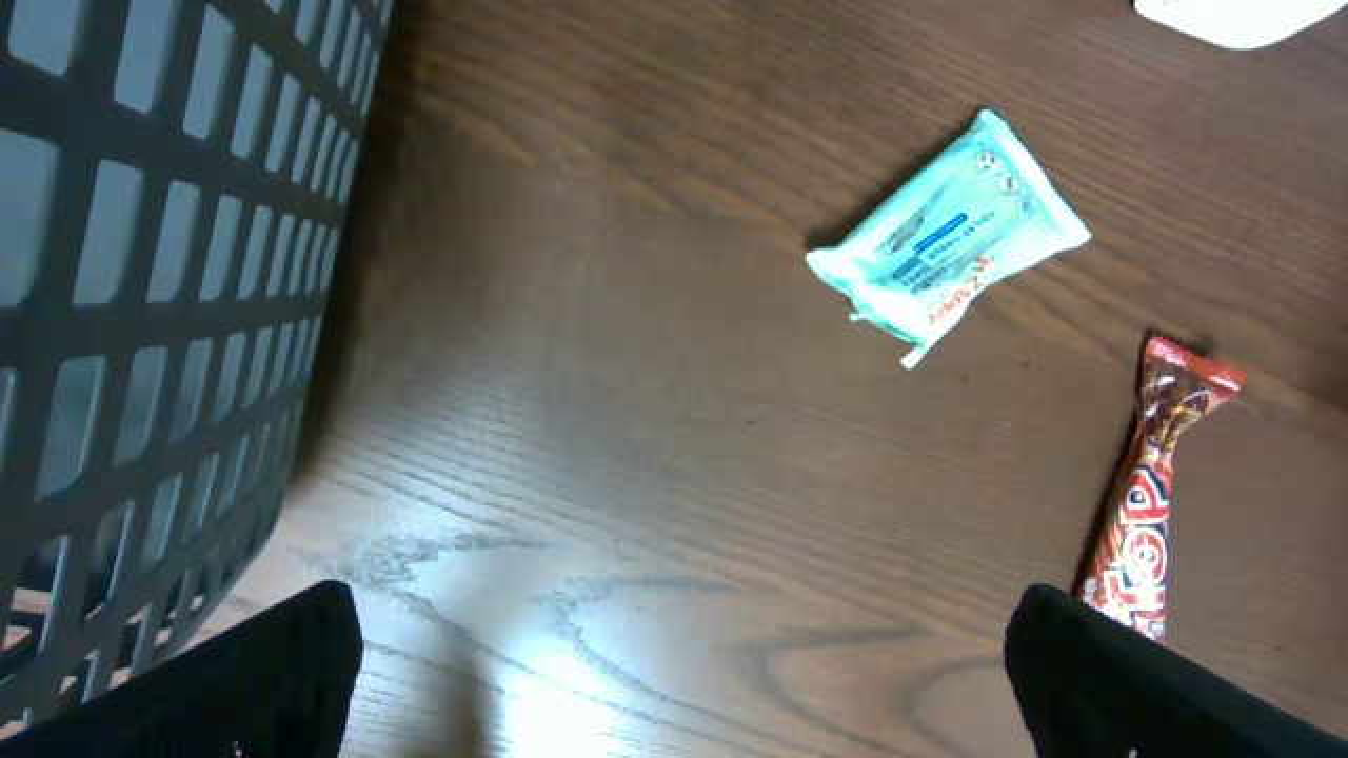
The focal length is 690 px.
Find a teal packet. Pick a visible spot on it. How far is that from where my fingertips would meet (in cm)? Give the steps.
Where the fingertips would meet: at (671, 622), depth ≈ 9.5 cm
Teal packet: at (976, 220), depth ≈ 34.1 cm
Ahead = object depth - fingertip depth = 34.1 - 9.5 = 24.6 cm
Right of the fingertips ≈ 15.0 cm
Down from the fingertips ≈ -11.4 cm
Total distance = √(ahead² + right² + down²) = √(24.6² + 15.0² + (-11.4)²) = 31.0 cm
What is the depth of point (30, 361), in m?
0.111
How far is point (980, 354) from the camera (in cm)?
38.6
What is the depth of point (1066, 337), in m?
0.395
